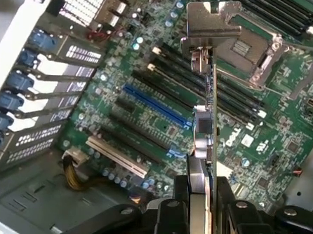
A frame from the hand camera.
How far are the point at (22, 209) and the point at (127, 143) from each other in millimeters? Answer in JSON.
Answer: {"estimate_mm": 136}
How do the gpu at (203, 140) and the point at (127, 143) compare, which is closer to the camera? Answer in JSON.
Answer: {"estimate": "gpu at (203, 140)"}
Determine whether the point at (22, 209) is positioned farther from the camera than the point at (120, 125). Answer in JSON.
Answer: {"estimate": false}
